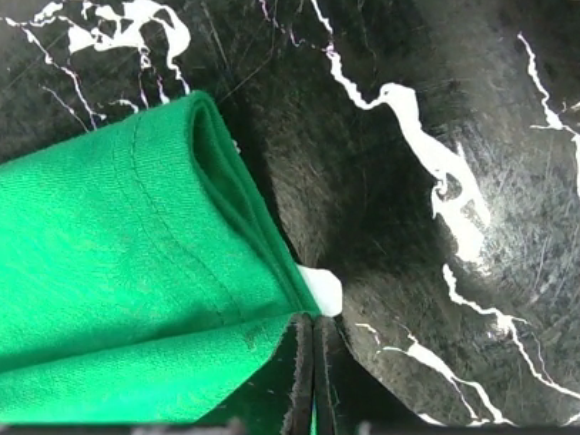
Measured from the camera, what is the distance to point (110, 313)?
16.5cm

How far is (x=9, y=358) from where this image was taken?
177 mm

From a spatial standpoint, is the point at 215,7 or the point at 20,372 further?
the point at 20,372

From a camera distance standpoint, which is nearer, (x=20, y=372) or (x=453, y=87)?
(x=453, y=87)

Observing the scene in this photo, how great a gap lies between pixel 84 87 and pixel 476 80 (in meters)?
0.099

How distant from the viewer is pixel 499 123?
13.8cm

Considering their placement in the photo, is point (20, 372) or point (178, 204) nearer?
point (178, 204)

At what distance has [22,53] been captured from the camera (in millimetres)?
149

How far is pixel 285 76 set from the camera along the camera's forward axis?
0.142 meters

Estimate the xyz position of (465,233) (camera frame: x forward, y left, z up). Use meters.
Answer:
(0.149, -0.047, -0.004)

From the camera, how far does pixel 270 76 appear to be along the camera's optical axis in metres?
0.142

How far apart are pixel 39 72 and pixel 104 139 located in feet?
0.089

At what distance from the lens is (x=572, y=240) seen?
0.145 meters

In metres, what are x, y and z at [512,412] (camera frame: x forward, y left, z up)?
(0.166, -0.069, -0.061)

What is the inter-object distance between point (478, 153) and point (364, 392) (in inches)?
3.03

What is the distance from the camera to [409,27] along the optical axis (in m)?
0.134

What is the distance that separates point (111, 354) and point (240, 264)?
5.3 cm

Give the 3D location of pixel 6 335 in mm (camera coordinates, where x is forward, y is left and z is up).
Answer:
(173, 87, -37)

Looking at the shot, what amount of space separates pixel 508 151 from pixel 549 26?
0.099 ft

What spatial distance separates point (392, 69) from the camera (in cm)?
13.8
